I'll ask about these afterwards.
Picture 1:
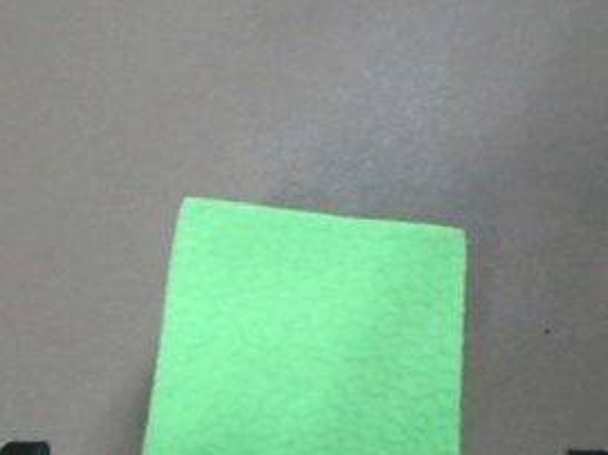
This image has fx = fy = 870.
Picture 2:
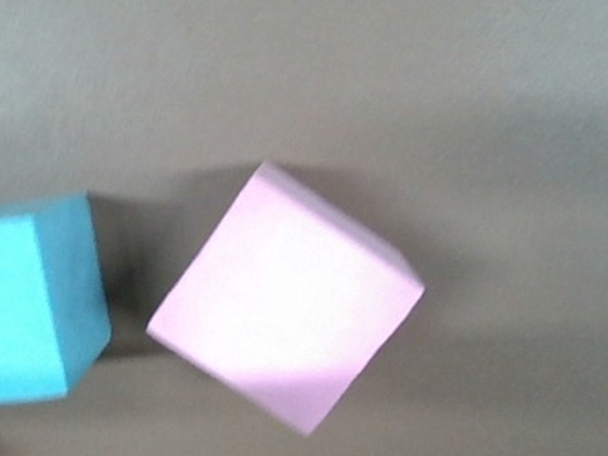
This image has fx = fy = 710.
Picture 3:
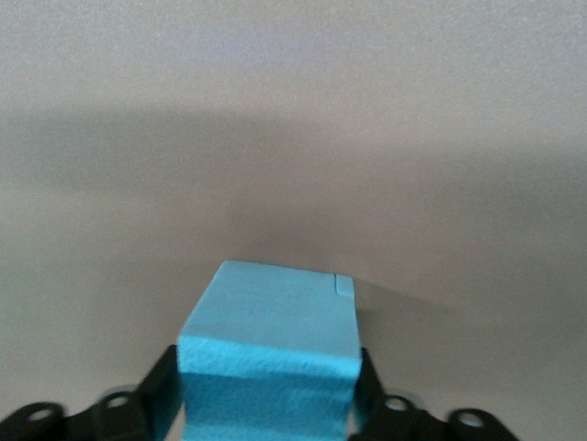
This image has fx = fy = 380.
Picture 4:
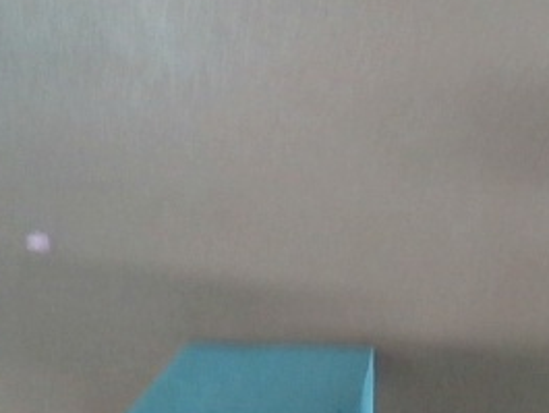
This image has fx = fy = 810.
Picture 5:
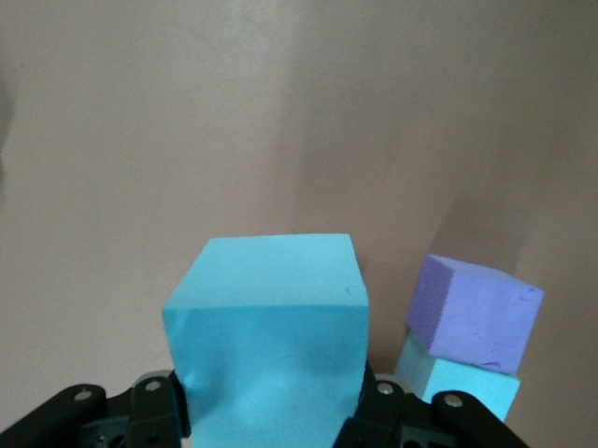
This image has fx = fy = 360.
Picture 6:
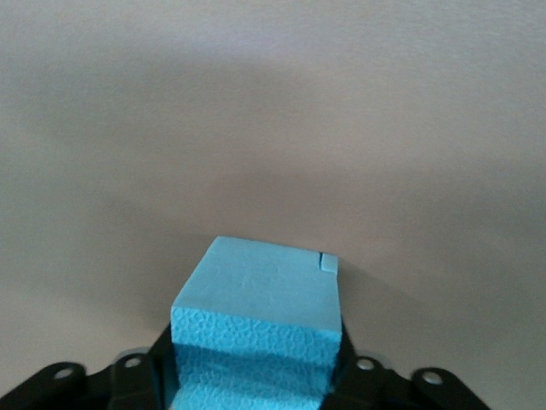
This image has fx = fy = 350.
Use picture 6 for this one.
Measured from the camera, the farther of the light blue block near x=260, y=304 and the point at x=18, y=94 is the point at x=18, y=94.
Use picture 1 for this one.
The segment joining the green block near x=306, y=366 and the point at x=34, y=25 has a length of 0.143 m.
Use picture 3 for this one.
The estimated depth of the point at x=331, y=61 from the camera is 0.139 m.
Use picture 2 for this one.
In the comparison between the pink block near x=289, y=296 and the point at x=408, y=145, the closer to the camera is the pink block near x=289, y=296.
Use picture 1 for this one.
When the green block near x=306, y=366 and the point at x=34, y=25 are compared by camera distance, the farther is the point at x=34, y=25.
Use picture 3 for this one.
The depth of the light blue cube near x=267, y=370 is 0.117 m.
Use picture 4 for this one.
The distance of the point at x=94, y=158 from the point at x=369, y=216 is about 0.089 m.
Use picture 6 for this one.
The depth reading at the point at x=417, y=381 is 0.103 m.
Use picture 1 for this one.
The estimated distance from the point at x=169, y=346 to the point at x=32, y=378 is 0.069 m.
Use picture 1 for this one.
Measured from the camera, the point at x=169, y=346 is 0.169 m away.
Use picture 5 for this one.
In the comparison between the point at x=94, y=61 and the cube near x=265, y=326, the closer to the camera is the cube near x=265, y=326.
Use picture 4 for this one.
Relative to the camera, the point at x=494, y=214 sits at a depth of 0.238 m.
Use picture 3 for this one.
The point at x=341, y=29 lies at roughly 0.135 m from the camera.
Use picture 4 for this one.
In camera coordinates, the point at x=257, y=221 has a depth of 0.254 m.
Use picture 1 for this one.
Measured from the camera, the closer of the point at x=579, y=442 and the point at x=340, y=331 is the point at x=340, y=331.
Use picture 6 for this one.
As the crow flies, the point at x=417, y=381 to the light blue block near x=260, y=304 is 0.055 m.
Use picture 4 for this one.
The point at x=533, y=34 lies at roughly 0.227 m from the camera.
